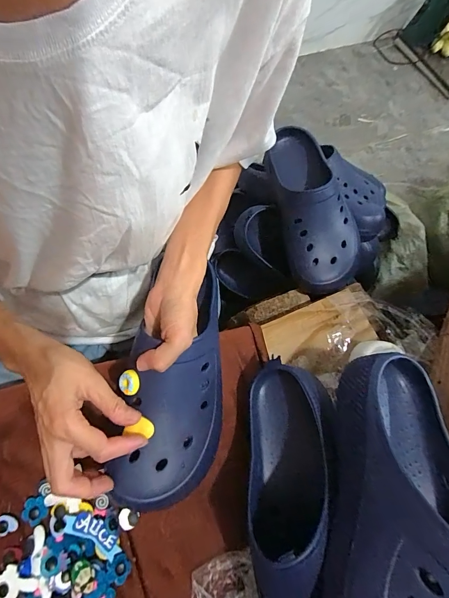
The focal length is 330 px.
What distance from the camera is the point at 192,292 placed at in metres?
0.334

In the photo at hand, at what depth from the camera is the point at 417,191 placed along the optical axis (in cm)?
153.6

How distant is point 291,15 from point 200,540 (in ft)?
1.600

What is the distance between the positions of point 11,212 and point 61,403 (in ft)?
0.538

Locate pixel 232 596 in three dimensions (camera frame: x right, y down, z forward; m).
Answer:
(0.004, 0.296, 0.352)

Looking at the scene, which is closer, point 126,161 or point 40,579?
point 126,161

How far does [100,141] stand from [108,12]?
66mm

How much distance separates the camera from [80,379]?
29.7 cm

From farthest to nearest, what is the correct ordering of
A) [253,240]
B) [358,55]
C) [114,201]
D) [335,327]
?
[358,55]
[253,240]
[335,327]
[114,201]

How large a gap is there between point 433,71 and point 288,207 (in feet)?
7.272

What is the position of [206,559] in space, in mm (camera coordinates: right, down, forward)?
(-23, 271, 362)

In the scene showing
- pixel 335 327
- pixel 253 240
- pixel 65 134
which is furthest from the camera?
pixel 253 240

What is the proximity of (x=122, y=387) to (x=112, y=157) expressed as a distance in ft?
0.717

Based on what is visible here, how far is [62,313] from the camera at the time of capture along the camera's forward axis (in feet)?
1.393

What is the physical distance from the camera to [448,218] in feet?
3.729

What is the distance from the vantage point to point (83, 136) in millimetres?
185

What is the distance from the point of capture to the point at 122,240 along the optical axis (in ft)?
0.920

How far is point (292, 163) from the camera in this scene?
1.692 ft

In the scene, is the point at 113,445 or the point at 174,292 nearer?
the point at 113,445

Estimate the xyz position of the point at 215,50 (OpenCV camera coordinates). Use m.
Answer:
(-0.007, -0.170, 0.211)

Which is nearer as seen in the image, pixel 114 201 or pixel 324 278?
pixel 114 201

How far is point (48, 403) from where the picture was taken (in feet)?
0.908
